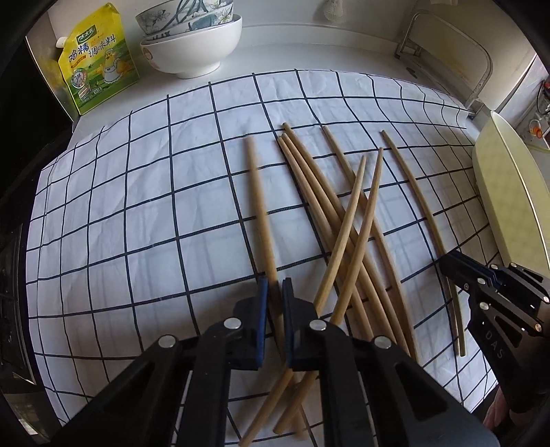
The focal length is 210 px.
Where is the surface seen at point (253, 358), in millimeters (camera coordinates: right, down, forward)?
(-7, 46, 65)

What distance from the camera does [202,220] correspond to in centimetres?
14.1

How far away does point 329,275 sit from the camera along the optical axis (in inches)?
5.02

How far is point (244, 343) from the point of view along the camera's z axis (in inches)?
2.82

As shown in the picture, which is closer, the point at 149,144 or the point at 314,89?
the point at 149,144

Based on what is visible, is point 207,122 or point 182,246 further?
point 207,122

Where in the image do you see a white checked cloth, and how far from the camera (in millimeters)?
(137,206), 143 millimeters

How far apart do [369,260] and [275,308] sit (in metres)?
0.070

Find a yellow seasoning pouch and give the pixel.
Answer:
(96, 58)

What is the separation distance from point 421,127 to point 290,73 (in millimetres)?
179

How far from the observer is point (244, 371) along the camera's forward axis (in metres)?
0.108

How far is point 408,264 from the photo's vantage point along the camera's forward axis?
0.452 ft

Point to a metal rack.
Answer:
(447, 51)

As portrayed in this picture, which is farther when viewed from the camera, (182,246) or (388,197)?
(388,197)

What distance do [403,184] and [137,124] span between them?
0.880ft

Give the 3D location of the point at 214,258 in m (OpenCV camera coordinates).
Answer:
(-0.039, 0.018, 0.133)

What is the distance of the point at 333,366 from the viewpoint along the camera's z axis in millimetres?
55

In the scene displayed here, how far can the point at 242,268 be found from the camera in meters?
0.132

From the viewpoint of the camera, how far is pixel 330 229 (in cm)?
14.0

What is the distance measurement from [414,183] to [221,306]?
0.634 ft
